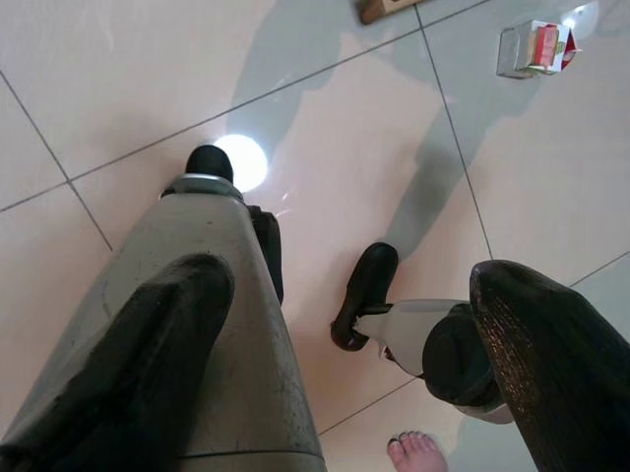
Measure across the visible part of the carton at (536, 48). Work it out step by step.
Real span ≈ 8.1 cm
Opposite edges: (536, 20), (536, 74)
Span in the image = 74 - 20 = 54 px
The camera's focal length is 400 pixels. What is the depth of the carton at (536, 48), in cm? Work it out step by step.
Depth = focal length × real span / span in the image = 400 × 8.1 / 54 = 60.0 cm
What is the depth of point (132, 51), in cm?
53.4
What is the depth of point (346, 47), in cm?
60.2
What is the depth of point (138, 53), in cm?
53.7
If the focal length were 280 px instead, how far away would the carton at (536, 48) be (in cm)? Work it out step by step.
Depth = focal length × real span / span in the image = 280 × 8.1 / 54 = 42.0 cm
